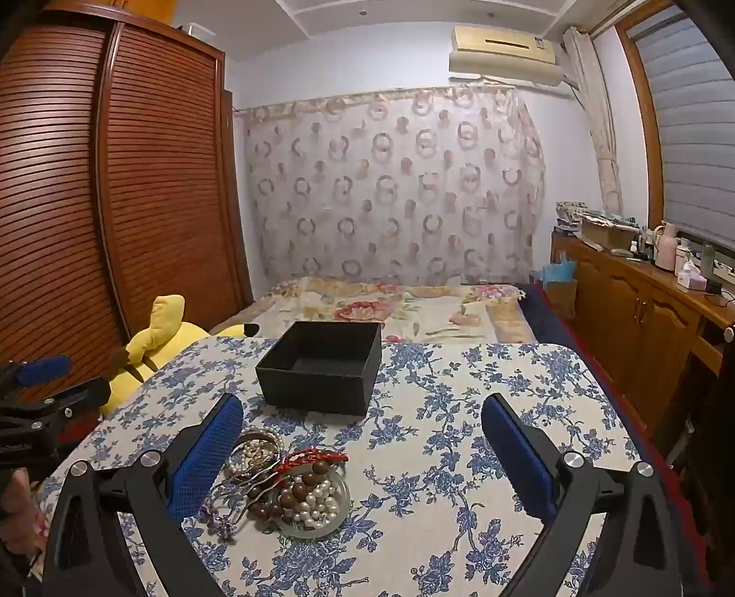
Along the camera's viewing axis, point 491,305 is 1.26m out.
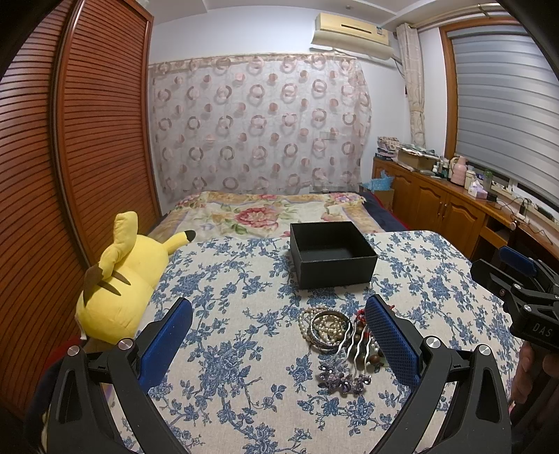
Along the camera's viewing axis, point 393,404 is 0.16m out.
